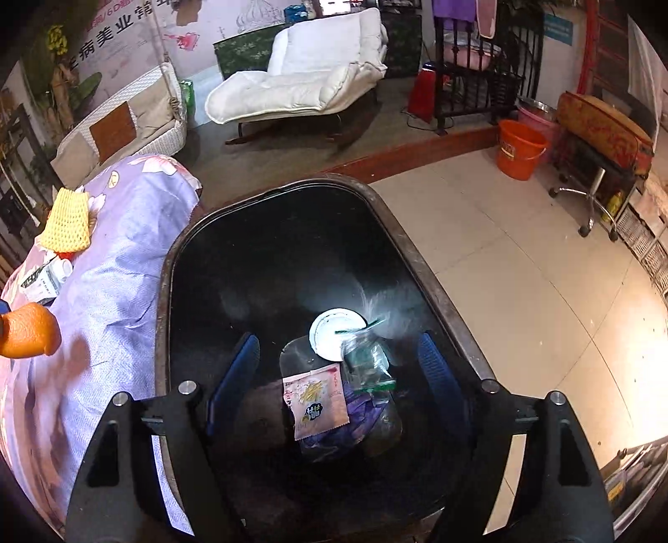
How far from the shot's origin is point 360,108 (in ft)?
3.917

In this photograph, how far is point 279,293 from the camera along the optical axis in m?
0.341

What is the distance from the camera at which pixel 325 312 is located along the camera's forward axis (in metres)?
0.408

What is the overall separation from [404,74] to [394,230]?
2.613 metres

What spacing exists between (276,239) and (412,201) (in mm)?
917

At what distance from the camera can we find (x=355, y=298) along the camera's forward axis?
0.369 metres

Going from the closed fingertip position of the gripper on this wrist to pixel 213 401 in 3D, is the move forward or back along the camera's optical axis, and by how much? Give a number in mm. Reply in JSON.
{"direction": "back", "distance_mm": 63}

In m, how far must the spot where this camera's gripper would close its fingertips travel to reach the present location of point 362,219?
0.131

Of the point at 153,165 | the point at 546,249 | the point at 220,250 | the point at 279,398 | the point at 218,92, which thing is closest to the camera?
the point at 220,250

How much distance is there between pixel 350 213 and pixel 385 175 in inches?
40.64

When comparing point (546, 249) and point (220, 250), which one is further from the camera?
point (546, 249)

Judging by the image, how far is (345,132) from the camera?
1.057 metres

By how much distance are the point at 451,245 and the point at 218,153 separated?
1.374 meters

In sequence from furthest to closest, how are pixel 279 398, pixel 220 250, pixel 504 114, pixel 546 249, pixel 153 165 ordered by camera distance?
pixel 504 114 > pixel 546 249 > pixel 279 398 > pixel 153 165 > pixel 220 250

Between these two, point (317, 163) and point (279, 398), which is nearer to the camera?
point (279, 398)

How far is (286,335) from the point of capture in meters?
0.422

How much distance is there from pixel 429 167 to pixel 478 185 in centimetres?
27.2

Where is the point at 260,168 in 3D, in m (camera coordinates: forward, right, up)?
(1.108, -0.371, 0.482)

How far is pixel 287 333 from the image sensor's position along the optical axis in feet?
1.384

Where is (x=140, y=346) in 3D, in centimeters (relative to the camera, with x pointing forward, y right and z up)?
(14.0, -14.5, -5.5)

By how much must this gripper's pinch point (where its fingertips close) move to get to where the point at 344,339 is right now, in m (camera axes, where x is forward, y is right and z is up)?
(0.258, 0.007, -0.069)

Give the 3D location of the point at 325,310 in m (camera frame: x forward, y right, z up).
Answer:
(0.410, -0.022, -0.063)

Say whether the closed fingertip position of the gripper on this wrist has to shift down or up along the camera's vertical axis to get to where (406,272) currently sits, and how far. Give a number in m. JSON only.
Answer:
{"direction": "up", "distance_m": 0.035}

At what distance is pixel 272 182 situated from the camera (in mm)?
1024

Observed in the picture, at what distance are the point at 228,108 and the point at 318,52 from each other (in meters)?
0.741

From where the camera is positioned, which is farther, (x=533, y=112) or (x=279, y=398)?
(x=533, y=112)

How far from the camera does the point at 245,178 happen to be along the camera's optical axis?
1080 millimetres
